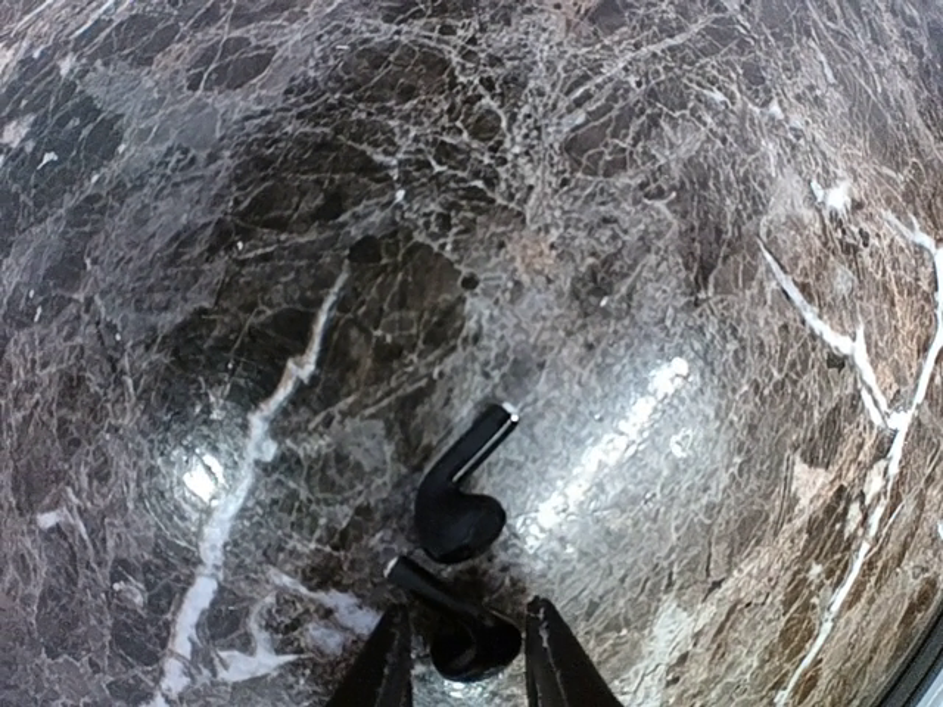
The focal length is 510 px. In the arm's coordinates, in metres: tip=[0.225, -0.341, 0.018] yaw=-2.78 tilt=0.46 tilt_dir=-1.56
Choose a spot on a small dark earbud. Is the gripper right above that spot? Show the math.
Small dark earbud: at (460, 523)
Going straight down, the gripper lands at: (471, 623)
Error right in the image ≈ -0.003 m
Error up in the image ≈ 0.025 m
Image right, in the arm's axes = (cos(yaw), sin(yaw)) = (cos(-2.78), sin(-2.78)) = (-0.935, -0.354)
Image up, in the arm's axes = (-sin(yaw), cos(yaw)) = (0.354, -0.935)
Move = error right × image right + error up × image up = -0.003 × (-0.935, -0.354) + 0.025 × (0.354, -0.935) = (0.012, -0.022) m
Target = tip + move = (0.225, -0.341) + (0.012, -0.022) = (0.237, -0.363) m
Length of the move = √(0.012² + (-0.022)²) = 0.025 m
Lined up (within 0.02 m)? 0.025 ≥ 0.02, so no
